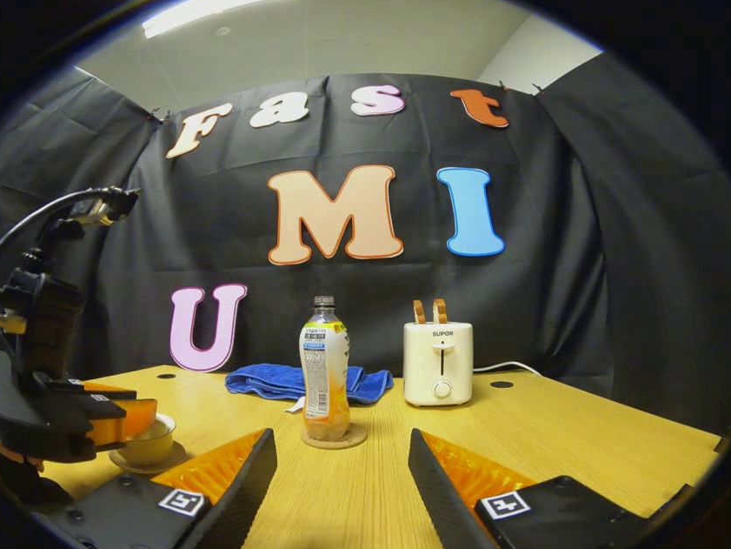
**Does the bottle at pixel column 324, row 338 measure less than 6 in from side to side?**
Yes

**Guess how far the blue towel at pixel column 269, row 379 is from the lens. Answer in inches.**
Approx. 23.7 in

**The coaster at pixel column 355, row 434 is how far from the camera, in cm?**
Approx. 37.6 cm

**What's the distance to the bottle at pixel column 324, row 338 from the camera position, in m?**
Approx. 0.338 m

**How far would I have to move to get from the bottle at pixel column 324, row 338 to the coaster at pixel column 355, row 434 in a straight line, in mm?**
Approx. 177 mm

